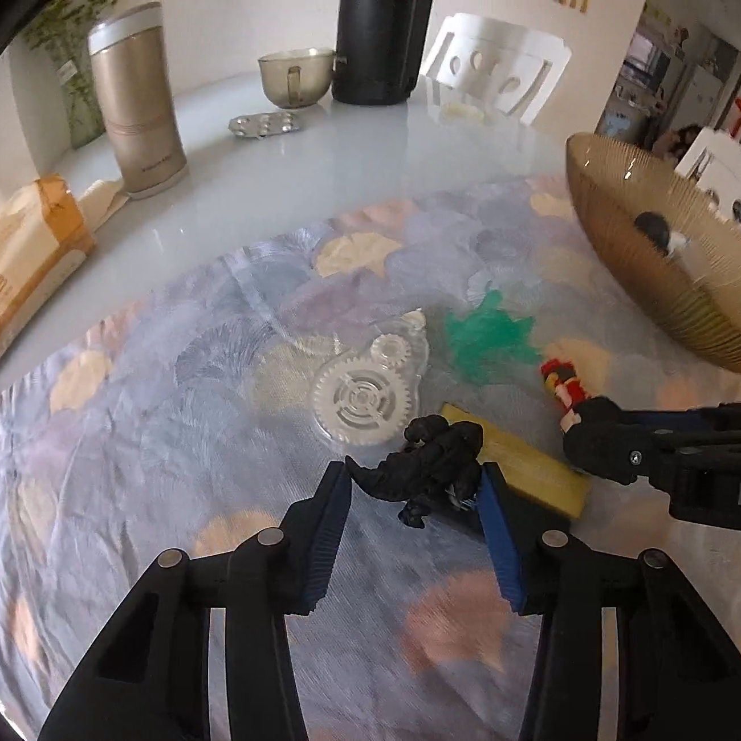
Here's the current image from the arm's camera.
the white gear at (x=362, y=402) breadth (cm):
4
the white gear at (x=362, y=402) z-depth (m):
0.15
